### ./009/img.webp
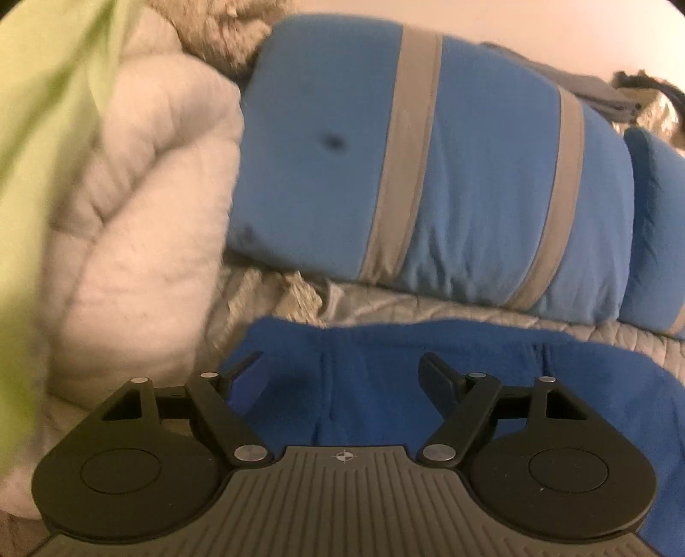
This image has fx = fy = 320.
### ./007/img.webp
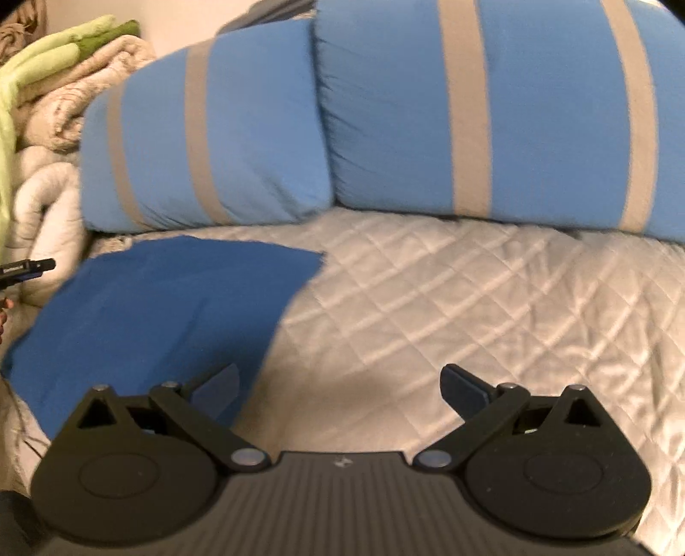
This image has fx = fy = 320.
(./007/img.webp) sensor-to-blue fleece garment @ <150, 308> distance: 30.9cm
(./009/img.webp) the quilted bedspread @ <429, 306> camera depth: 36.0cm
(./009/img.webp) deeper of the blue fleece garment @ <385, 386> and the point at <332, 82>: The point at <332, 82>
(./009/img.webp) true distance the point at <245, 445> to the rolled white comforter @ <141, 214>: 22.1cm
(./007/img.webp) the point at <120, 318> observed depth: 31.5cm
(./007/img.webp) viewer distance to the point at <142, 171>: 45.4cm
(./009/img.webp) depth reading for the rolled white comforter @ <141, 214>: 21.0cm
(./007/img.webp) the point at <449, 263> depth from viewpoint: 33.6cm
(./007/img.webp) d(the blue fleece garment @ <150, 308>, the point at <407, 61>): 40.0cm
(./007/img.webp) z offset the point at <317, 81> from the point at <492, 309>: 7.9cm
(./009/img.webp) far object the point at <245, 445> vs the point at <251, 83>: The point at <251, 83>
